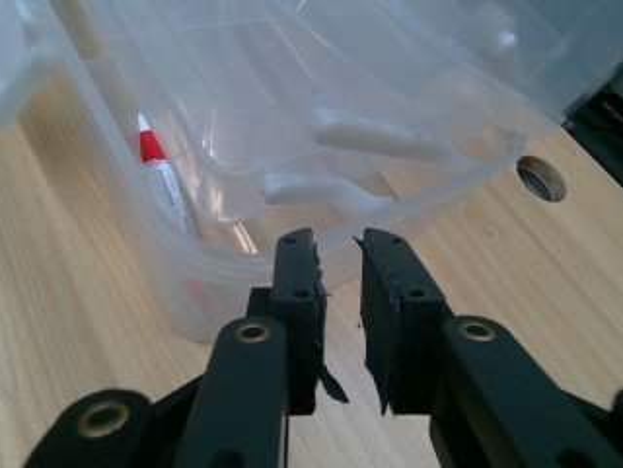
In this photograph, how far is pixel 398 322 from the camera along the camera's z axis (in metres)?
0.077

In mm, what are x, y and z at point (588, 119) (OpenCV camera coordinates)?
(1135, -467, 1744)

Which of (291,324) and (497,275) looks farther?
(497,275)

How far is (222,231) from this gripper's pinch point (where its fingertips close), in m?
0.145

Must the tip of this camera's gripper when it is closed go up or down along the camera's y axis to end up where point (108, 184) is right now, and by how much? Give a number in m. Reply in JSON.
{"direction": "up", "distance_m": 0.035}

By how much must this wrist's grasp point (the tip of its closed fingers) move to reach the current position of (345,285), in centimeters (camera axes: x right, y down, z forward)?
(1.4, 2.4, 14.1)

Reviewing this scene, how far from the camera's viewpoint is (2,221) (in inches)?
8.31

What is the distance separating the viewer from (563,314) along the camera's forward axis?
295 millimetres

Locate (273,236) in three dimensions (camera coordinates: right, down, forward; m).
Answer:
(-0.023, 0.002, 0.254)

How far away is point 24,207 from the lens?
0.218m

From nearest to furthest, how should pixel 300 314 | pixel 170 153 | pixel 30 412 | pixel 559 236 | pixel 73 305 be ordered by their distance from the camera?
pixel 300 314 → pixel 30 412 → pixel 73 305 → pixel 170 153 → pixel 559 236

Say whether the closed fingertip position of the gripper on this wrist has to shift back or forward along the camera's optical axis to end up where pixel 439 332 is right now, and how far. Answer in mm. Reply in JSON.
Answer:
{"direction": "back", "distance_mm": 40}

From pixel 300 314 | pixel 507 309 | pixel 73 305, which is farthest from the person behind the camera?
pixel 507 309

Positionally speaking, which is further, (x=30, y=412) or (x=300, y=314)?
(x=30, y=412)

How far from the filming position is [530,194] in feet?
1.155

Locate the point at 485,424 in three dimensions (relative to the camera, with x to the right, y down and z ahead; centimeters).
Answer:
(2.2, 2.5, 5.5)

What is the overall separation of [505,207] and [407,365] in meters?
0.291

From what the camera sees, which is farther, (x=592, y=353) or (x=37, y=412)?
(x=592, y=353)

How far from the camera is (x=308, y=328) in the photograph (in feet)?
0.254

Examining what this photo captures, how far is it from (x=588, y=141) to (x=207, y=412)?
1983 millimetres

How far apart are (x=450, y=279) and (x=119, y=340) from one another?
0.201 m

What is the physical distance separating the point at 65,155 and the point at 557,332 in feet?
1.081

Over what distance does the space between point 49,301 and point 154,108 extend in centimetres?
12.1

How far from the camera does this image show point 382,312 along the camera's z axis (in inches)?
3.36

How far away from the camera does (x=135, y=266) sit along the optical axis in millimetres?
220

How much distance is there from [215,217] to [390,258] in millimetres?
170

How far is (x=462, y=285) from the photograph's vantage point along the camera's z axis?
28.1cm
